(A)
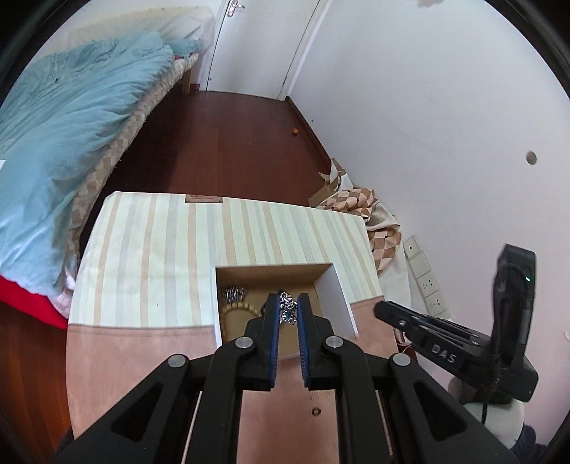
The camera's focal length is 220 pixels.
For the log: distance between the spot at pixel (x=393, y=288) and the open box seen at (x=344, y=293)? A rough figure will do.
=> 62 centimetres
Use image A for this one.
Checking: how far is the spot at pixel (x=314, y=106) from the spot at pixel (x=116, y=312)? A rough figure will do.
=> 191 centimetres
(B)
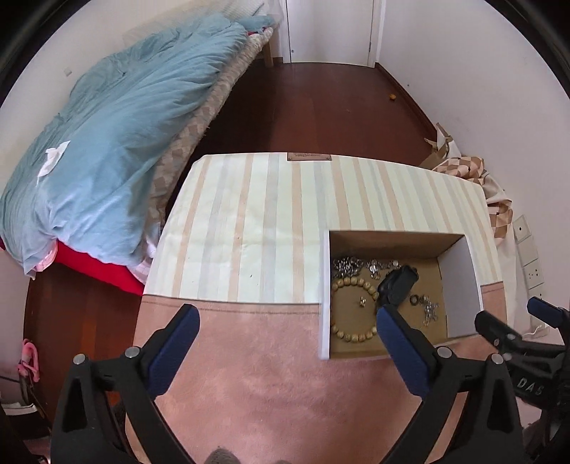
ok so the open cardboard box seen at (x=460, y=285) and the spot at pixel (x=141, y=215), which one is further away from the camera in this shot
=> The spot at pixel (x=141, y=215)
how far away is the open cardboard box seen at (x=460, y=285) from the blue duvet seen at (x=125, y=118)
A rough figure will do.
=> 57 centimetres
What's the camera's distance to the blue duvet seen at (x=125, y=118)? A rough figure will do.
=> 26 centimetres
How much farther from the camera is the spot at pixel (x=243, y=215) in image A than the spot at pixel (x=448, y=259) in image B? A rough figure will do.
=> 19 centimetres
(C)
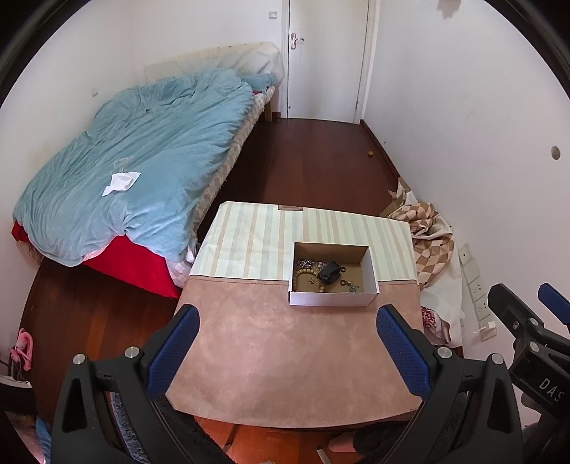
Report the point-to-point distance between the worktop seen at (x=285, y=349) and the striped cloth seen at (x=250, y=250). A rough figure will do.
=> 26 centimetres
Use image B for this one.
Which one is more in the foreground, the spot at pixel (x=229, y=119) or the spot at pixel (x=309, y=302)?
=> The spot at pixel (x=309, y=302)
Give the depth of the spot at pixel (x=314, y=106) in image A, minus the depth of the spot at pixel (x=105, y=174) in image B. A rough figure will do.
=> 135 centimetres
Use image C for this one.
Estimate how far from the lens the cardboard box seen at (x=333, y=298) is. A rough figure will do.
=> 43 centimetres
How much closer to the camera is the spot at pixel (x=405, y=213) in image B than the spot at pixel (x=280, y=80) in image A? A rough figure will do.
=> 156 centimetres
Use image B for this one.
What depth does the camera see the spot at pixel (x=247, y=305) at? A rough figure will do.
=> 25 centimetres
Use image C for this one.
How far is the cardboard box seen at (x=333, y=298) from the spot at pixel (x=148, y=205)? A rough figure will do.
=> 49 centimetres
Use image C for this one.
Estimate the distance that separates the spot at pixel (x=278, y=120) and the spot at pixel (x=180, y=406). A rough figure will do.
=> 261 centimetres
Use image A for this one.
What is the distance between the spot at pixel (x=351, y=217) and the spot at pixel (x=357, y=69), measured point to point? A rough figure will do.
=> 121 centimetres
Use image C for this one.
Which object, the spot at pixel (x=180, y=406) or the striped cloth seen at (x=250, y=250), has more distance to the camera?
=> The striped cloth seen at (x=250, y=250)
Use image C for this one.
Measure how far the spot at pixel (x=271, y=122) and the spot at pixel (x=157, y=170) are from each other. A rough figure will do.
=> 202 centimetres
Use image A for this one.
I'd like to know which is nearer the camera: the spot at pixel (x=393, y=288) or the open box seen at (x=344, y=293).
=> The open box seen at (x=344, y=293)
